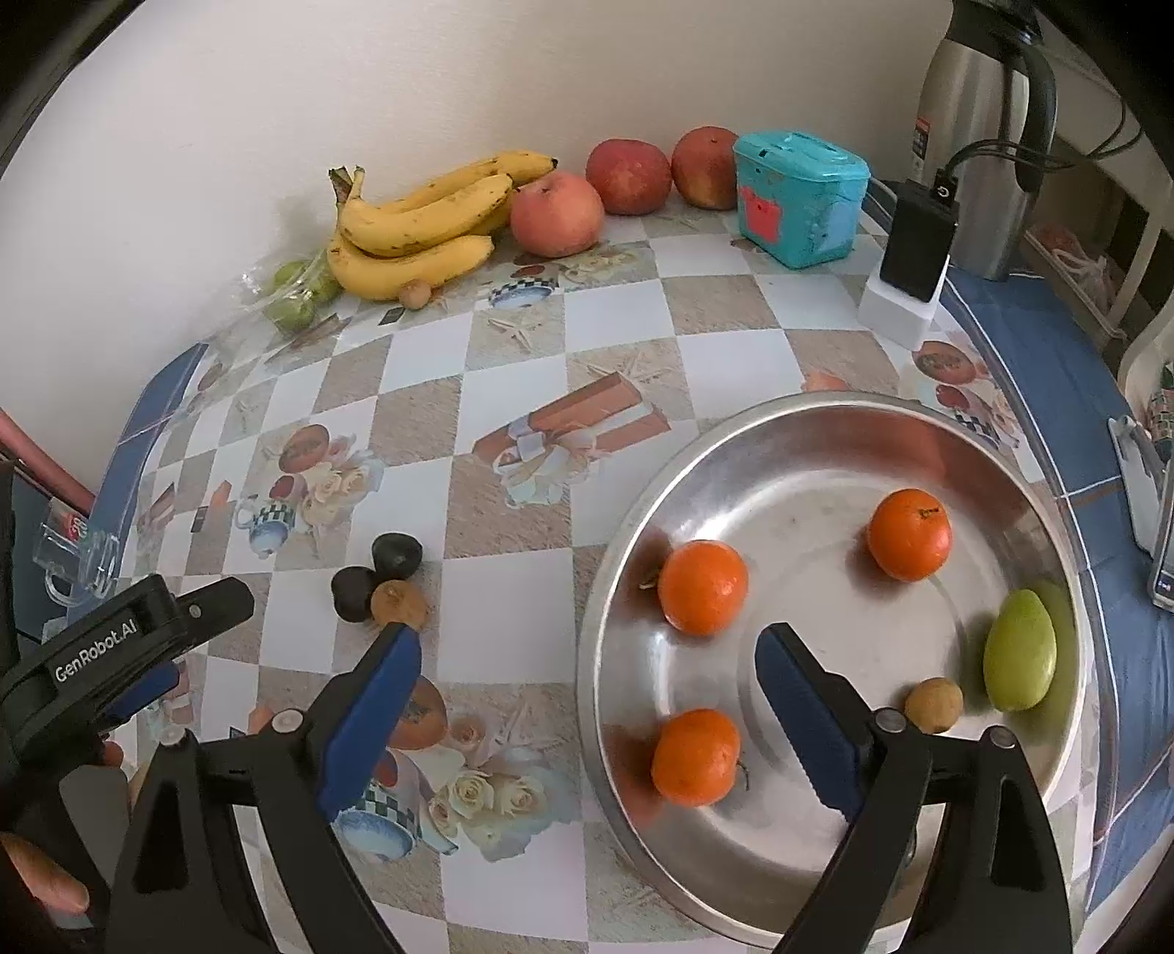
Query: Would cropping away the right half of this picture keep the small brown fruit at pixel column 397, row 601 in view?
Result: yes
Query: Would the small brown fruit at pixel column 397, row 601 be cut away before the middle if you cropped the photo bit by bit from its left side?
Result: yes
